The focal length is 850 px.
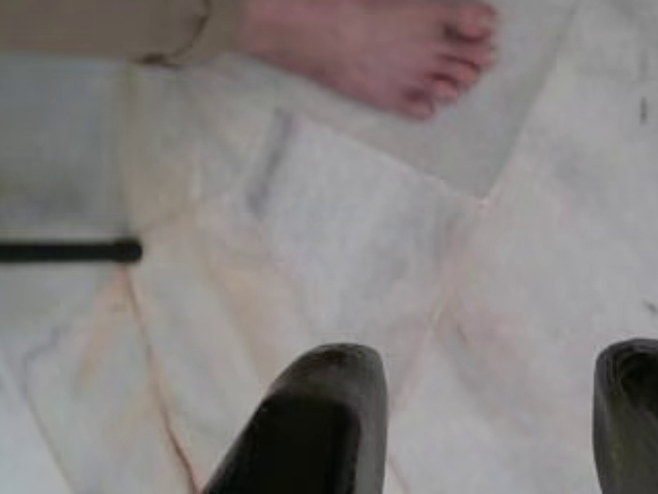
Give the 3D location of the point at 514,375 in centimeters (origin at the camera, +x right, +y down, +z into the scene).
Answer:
(14.7, 10.3, 64.3)

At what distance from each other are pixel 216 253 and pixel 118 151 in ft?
0.492

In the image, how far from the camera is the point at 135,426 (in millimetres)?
810

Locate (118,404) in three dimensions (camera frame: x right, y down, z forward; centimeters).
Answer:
(-20.3, 15.5, 82.0)

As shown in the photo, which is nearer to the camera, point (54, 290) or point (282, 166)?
point (282, 166)

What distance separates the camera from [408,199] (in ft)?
2.250

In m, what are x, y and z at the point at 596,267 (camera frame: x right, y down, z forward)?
(0.205, 0.016, 0.616)

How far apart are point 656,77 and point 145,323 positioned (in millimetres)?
507

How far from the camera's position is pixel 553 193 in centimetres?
63.2

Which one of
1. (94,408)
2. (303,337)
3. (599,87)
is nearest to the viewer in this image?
(599,87)

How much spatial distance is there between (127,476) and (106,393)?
3.27 inches

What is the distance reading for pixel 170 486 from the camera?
791mm

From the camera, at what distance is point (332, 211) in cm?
71.8

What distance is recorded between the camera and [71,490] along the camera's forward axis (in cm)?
84.5

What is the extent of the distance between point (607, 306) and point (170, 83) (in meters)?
0.451

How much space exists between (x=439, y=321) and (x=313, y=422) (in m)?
0.609

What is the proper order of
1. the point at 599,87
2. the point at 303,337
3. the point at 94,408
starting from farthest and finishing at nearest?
the point at 94,408, the point at 303,337, the point at 599,87

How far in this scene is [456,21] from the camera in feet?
2.149

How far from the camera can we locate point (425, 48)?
658 millimetres

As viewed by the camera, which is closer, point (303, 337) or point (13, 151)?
point (303, 337)

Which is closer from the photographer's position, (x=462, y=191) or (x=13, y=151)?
(x=462, y=191)

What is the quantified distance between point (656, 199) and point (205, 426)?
44.8cm

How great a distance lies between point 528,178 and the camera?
0.642 meters
